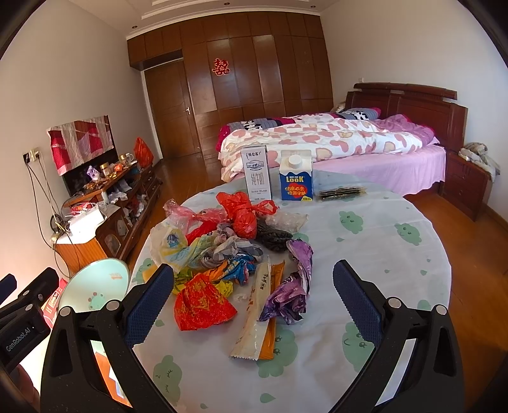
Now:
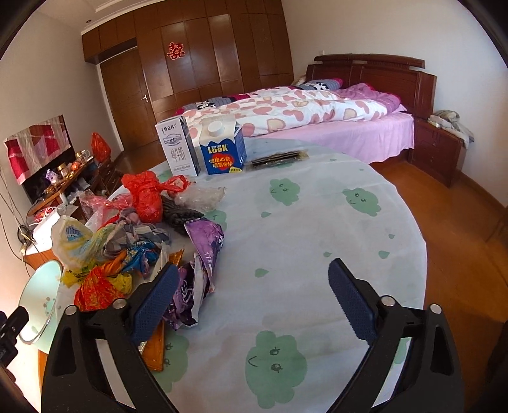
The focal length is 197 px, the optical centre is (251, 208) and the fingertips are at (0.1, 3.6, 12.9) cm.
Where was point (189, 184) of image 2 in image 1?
[277, 209]
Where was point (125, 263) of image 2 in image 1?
[228, 271]
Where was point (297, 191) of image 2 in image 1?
[361, 223]
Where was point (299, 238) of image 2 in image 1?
[367, 259]
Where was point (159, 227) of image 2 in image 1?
[254, 242]
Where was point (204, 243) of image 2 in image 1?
[305, 259]
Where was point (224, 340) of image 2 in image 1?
[322, 330]
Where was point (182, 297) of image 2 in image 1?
[299, 299]
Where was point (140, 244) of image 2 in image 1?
[239, 256]
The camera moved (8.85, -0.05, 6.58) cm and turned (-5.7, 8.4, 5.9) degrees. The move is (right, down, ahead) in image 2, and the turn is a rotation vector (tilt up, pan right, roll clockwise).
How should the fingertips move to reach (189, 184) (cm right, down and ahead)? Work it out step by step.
In image 1: (277, 209)
Lens distortion: small
Without the rotation = (277, 209) rotated by (5.7, -8.4, -5.9) degrees = (247, 188)
Shift in x = 247 - 189 = 58 px
Pixels from centre = 247 - 251 = -4 px
Depth = (focal length × move right - pixels from centre × move ahead) / shift = (197 × 8.85 - (-4) × 6.58) / 58 = (1743.45 - (-26.32)) / 58 = 1769.77 / 58 = 30.5 cm
Right of the camera ≈ -9.9 cm
Down from the camera ≈ -3.8 cm
Offset = (right, down, depth) - fingertips = (-9.9, -3.8, 30.5) - (0.1, 3.6, 12.9) = (-10.0, -7.4, 17.6) cm
Between the fingers? no
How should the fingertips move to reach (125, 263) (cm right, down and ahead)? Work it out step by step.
In image 1: (228, 271)
Lens distortion: too large to triangulate
Depth by eye ≈ 19.3 cm
Right of the camera ≈ -15.0 cm
Down from the camera ≈ 6.5 cm
Offset = (right, down, depth) - fingertips = (-15.0, 6.5, 19.3) - (0.1, 3.6, 12.9) = (-15.1, 2.9, 6.4) cm
Between the fingers? no
